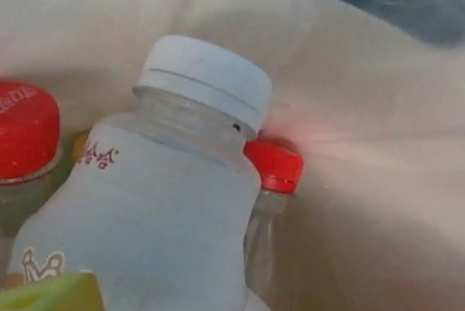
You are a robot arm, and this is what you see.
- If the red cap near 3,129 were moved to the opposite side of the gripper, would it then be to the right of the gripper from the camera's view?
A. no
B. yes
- B
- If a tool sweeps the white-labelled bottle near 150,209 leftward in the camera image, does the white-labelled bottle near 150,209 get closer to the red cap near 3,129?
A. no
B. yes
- B
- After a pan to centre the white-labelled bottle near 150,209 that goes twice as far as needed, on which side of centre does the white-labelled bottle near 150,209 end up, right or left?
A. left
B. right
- B
